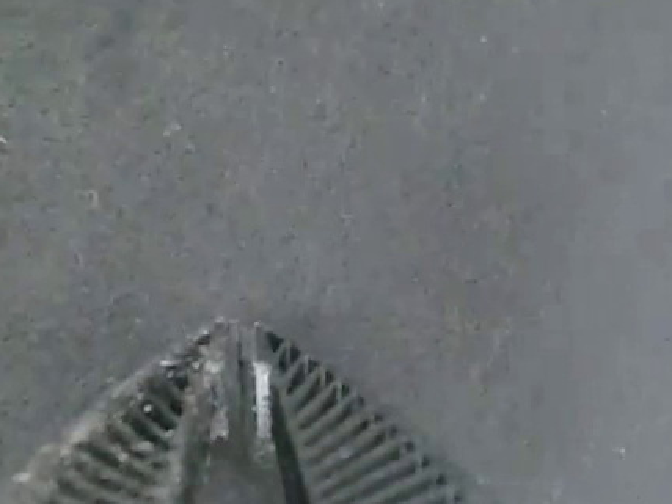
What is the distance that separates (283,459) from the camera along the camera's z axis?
0.109m

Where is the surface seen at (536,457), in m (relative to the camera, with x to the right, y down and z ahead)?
(0.048, 0.049, 0.174)

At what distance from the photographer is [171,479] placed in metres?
0.092

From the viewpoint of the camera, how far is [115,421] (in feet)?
0.325

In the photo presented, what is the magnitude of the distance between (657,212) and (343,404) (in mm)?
115

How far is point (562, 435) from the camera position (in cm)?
17.7

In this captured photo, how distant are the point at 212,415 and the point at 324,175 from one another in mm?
55

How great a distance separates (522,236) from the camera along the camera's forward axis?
0.166m

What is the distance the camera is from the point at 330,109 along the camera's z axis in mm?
143

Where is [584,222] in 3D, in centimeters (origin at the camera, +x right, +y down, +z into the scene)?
(5.9, -0.7, 17.4)

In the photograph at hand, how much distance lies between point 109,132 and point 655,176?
5.24 inches

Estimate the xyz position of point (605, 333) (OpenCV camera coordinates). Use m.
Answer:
(0.066, 0.020, 0.180)

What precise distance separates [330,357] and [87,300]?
5.0cm

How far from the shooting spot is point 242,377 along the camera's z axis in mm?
129

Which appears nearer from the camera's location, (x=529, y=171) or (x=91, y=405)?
(x=91, y=405)

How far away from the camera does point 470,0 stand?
15.4cm

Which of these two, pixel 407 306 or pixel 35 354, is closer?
pixel 35 354

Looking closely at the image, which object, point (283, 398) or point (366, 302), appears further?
point (366, 302)

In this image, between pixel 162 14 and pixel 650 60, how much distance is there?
0.119 metres

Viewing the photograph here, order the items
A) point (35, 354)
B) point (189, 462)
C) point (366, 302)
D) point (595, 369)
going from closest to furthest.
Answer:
1. point (189, 462)
2. point (35, 354)
3. point (366, 302)
4. point (595, 369)

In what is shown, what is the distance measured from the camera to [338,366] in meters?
0.149

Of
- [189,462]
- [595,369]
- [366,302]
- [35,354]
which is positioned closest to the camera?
[189,462]
